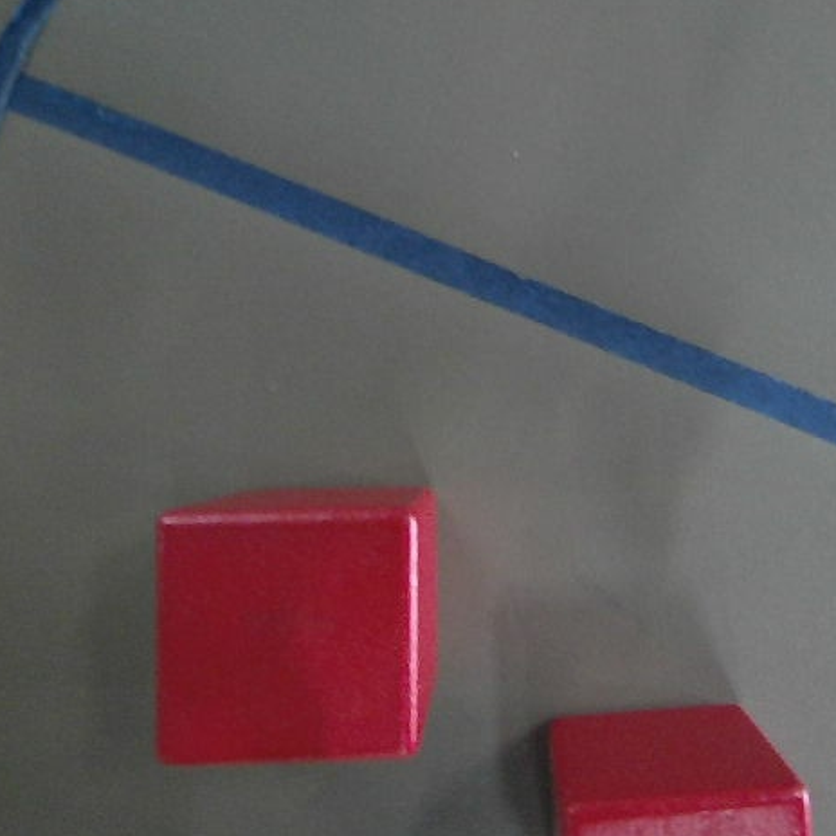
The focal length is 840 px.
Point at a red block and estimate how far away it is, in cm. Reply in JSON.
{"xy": [692, 773], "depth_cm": 17.9}
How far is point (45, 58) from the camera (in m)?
0.207
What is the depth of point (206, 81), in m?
0.209
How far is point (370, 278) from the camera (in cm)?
21.1
